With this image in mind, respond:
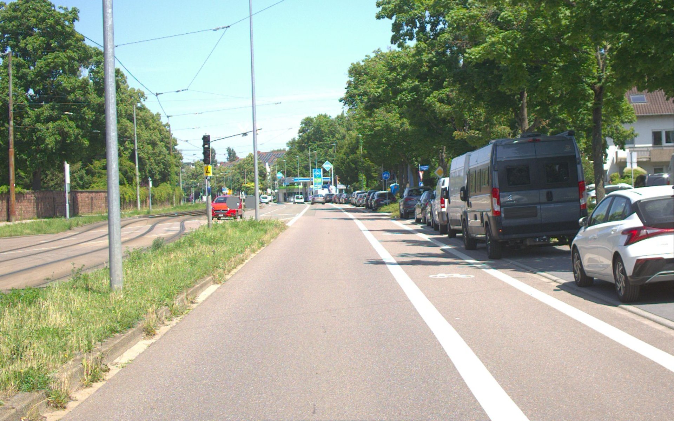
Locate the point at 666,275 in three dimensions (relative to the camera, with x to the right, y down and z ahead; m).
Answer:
(4.14, 0.86, 15.01)

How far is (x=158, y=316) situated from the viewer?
42.1 feet

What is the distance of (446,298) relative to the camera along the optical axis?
17.2m

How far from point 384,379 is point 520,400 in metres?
1.39

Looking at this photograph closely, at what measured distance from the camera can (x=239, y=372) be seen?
1049 cm

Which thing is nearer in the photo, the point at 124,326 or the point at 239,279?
the point at 124,326

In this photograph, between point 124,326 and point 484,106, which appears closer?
point 124,326

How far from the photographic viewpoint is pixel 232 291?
18454 mm

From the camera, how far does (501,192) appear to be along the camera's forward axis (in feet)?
83.3

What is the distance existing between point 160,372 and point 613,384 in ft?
12.5

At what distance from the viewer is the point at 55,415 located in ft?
27.3

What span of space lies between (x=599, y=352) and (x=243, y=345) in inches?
138

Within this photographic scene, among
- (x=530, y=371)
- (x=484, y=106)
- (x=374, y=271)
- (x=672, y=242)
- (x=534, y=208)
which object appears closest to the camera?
(x=530, y=371)

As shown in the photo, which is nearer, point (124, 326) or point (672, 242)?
point (124, 326)

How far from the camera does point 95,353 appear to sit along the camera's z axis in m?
9.99

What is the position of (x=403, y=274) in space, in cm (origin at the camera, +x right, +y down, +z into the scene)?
(127, 125, 2218)

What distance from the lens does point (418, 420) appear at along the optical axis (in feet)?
26.8

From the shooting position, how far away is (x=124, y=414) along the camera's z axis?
27.5 ft

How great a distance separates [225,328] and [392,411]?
526cm

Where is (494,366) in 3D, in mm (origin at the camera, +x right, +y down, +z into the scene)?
(1417, 1410, 10679)

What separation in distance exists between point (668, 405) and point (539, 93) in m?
30.5

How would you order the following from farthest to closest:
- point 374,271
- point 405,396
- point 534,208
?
point 534,208, point 374,271, point 405,396

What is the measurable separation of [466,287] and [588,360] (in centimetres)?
826
